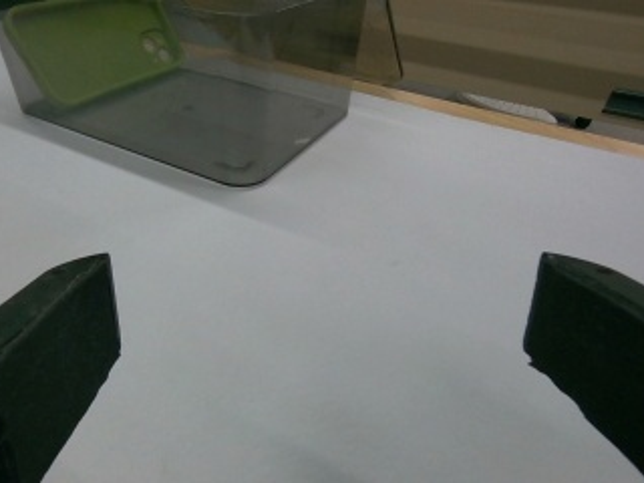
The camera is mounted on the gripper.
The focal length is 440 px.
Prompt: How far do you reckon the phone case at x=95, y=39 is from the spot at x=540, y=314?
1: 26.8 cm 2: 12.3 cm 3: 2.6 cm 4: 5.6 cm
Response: 1

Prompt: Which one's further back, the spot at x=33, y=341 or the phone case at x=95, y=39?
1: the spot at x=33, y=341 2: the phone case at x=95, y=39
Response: 2

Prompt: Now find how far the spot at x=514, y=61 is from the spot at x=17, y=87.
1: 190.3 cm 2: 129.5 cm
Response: 2

